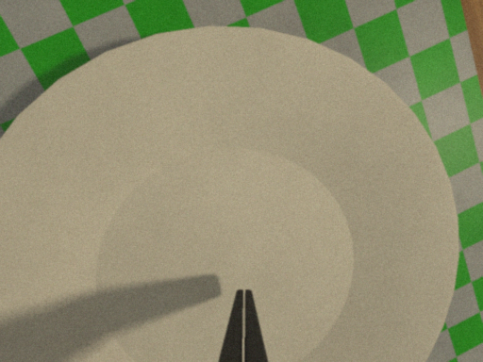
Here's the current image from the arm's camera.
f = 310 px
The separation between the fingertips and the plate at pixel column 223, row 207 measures 4.3 cm.
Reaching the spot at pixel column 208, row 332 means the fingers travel 1.8 cm to the left, 2.8 cm down and 0.6 cm forward.
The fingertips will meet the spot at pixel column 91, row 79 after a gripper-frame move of 5.7 cm to the left, 9.6 cm up and 0.6 cm forward.
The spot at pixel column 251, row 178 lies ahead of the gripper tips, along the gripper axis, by 2.4 cm.
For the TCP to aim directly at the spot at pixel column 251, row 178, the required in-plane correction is 0.3 cm to the right and 5.0 cm up.
